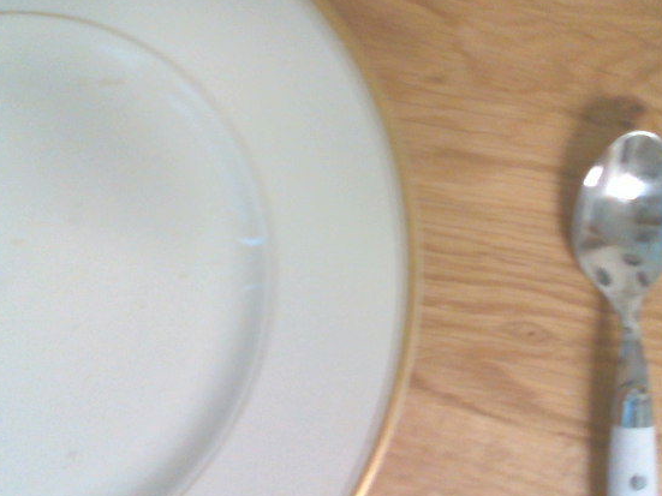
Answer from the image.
**Question:** What's the distance between the spot at pixel 544,489 and the spot at pixel 422,85? [centimetres] Round it. Format: JSON
**Answer:** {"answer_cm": 13}

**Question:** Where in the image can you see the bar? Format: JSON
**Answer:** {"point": null}

